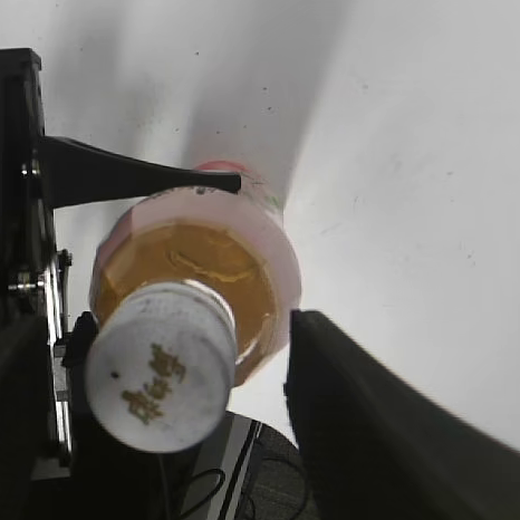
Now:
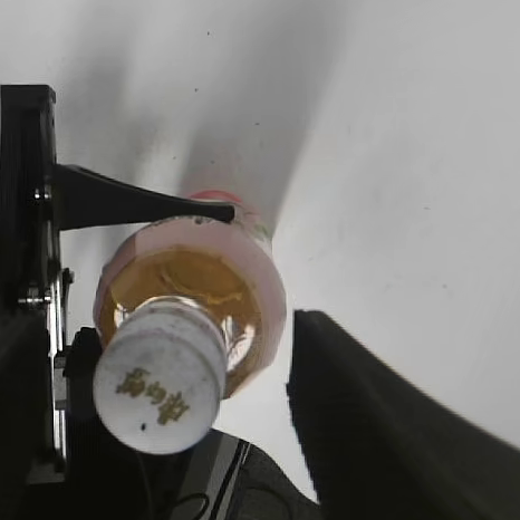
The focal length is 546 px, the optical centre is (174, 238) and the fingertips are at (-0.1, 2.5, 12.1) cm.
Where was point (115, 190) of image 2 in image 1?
[110, 162]
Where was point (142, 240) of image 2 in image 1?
[138, 215]
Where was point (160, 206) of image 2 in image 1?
[160, 179]
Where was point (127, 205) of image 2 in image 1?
[124, 179]
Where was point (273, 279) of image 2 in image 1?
[286, 253]
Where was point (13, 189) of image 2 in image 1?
out of view
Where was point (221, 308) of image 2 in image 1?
[230, 287]
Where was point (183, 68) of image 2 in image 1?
[182, 31]
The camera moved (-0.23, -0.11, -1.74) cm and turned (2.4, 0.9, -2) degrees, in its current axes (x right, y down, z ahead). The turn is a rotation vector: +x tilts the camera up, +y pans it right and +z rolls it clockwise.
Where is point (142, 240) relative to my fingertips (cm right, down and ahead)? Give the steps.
Same point in image 1: (138, 215)
Lens distortion: small
Corrected for the turn = (138, 215) rotated by (-2.4, -0.9, 2) degrees = (130, 236)
Disparity in x = 130 − 142 = -12 px
Pixels from centre = 130 − 174 = -44 px
Depth = (focal length × move right − pixels from centre × move ahead) ÷ disparity = (546 × (-0.23) − (-44) × (-1.74)) ÷ (-12) = (-125.58 − 76.56) ÷ (-12) = -202.14 ÷ (-12) = 16.8 cm
Right of the camera = (x − centre x) × depth ÷ focal length = (142 − 174) × 16.8 ÷ 546 = -1.0 cm
Down from the camera = (y − centre y) × depth ÷ focal length = (240 − 238) × 16.8 ÷ 546 = 0.1 cm
Offset = (right, down, depth) − fingertips = (-1.0, 0.1, 16.8) − (-0.1, 2.5, 12.1) = (-0.9, -2.4, 4.7) cm
Between the fingers? no
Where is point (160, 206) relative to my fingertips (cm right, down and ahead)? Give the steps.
Same point in image 1: (160, 179)
Lens distortion: small
Corrected for the turn = (160, 179) rotated by (-2.4, -0.9, 2) degrees = (153, 201)
Disparity in x = 153 − 160 = -7 px, too small to triangulate
Depth ≈ 20.8 cm
Right of the camera = (x − centre x) × depth ÷ focal length = (160 − 174) × 20.8 ÷ 546 = -0.5 cm
Down from the camera = (y − centre y) × depth ÷ focal length = (206 − 238) × 20.8 ÷ 546 = -1.2 cm
Offset = (right, down, depth) − fingertips = (-0.5, -1.2, 20.8) − (-0.1, 2.5, 12.1) = (-0.4, -3.7, 8.7) cm
Between the fingers? no
